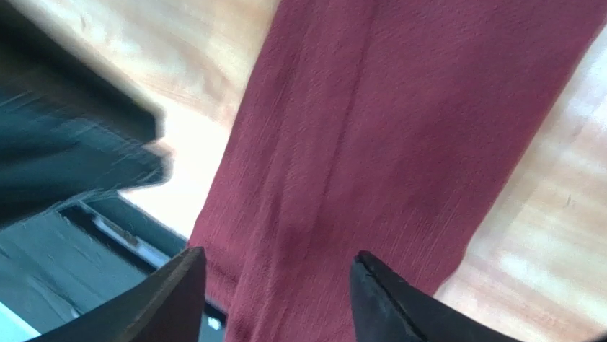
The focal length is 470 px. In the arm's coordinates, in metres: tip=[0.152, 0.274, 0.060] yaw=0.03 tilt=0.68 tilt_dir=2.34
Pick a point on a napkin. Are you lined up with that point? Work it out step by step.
Napkin: pixel (406, 111)
Spot straight below the gripper: (323, 217)
Gap right in the image ~ 0.026 m
Gap up in the image ~ 0.041 m
Image right, in the arm's axes = (cos(yaw), sin(yaw)) = (cos(0.03), sin(0.03)) = (1.000, 0.030)
Image up, in the arm's axes = (-sin(yaw), cos(yaw)) = (-0.030, 1.000)
Move = gap right * image right + gap up * image up = 0.026 * (1.000, 0.030) + 0.041 * (-0.030, 1.000) = (0.025, 0.042) m
New position = tip + move = (0.152, 0.274) + (0.025, 0.042) = (0.177, 0.316) m
Distance to move = sqrt(0.025**2 + 0.042**2) = 0.049 m
Lined up (within 0.02 m)? 0.049 >= 0.02, so no
